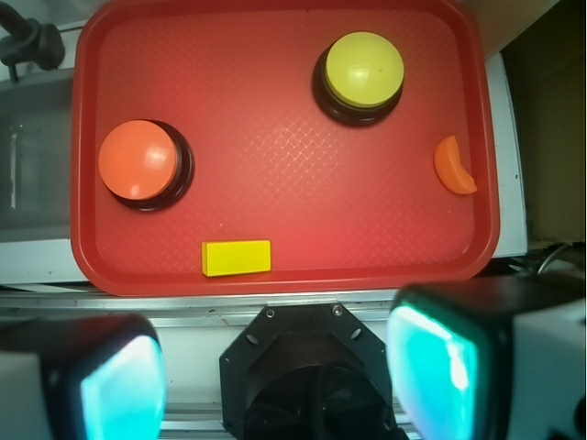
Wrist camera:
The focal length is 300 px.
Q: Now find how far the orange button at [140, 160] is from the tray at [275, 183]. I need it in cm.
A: about 12.0 cm
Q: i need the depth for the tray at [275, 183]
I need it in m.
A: about 0.288 m
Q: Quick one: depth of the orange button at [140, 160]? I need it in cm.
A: about 25.3 cm
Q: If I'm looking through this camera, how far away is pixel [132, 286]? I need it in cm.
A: about 27.2 cm
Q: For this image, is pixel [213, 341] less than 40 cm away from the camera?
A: yes
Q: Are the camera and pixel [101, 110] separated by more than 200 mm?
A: yes
